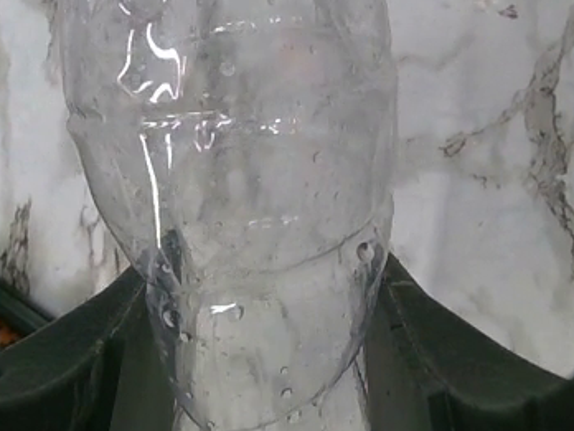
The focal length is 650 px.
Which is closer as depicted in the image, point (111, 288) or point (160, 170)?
point (160, 170)

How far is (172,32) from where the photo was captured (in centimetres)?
8.4

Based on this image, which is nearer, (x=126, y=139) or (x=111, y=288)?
(x=126, y=139)

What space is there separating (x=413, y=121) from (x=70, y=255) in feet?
0.718

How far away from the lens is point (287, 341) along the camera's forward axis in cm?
9.7

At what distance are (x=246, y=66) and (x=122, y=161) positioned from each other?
22 millimetres

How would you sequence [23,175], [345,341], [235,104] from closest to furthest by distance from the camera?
1. [235,104]
2. [345,341]
3. [23,175]

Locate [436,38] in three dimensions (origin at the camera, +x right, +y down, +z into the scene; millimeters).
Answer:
(74, -87, 312)

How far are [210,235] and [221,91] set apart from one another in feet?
0.064

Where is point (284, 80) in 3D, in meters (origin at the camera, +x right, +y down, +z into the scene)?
(0.000, -0.018, 0.084)

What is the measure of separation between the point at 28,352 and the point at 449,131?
0.254 meters

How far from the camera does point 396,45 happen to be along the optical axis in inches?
12.57

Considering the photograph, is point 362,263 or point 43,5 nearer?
point 362,263

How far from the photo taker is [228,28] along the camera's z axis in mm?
83

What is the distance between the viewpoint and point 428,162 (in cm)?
31.1

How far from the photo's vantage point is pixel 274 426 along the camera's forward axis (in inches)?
4.06

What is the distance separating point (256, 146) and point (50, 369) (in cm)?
3.7

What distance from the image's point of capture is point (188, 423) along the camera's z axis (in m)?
0.105

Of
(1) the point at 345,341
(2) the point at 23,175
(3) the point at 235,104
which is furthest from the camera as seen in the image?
(2) the point at 23,175

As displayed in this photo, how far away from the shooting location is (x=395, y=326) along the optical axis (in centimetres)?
9.9

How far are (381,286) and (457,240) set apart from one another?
0.647 feet

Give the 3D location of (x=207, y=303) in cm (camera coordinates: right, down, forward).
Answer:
(-1.1, 1.2, 9.2)

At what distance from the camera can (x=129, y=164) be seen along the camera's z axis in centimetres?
8.9
